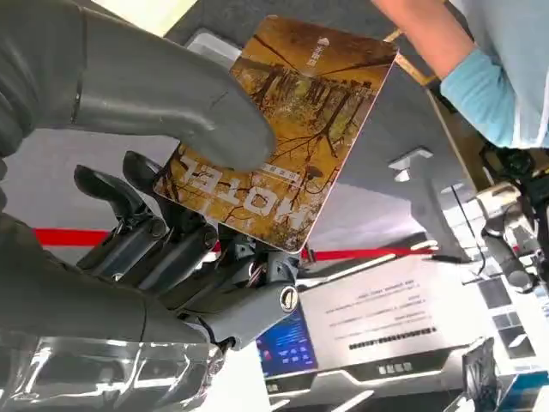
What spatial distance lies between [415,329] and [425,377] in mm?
758

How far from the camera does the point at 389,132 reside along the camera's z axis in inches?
109.36

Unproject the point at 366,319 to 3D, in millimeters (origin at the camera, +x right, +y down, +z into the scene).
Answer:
(1667, 2067, 6759)

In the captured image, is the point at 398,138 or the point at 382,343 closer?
the point at 398,138

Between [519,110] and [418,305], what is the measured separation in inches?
253.64

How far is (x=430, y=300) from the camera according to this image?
628.2 cm

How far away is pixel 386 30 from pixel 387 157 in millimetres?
1521

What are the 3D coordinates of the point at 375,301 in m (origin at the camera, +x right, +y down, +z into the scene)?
(1.817, 1.734, 6.750)

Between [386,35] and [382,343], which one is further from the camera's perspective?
[382,343]

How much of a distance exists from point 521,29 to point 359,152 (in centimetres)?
243.0

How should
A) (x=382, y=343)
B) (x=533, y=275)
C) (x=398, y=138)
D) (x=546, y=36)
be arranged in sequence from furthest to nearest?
(x=382, y=343) → (x=398, y=138) → (x=533, y=275) → (x=546, y=36)

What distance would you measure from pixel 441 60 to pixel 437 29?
0.05m

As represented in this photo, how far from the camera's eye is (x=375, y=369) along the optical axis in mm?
6531

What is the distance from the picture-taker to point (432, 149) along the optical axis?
10.879ft

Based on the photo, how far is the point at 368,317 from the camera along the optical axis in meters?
6.76

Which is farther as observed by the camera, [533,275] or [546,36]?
[533,275]

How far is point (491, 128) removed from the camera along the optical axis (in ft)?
1.96

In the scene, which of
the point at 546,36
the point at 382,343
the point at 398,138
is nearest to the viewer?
the point at 546,36

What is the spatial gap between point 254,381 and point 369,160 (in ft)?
7.40

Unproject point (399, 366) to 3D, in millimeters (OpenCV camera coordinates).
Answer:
(2133, 2745, 6370)

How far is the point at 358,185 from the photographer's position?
362.6 cm

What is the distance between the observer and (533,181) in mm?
1658

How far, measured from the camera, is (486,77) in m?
0.57
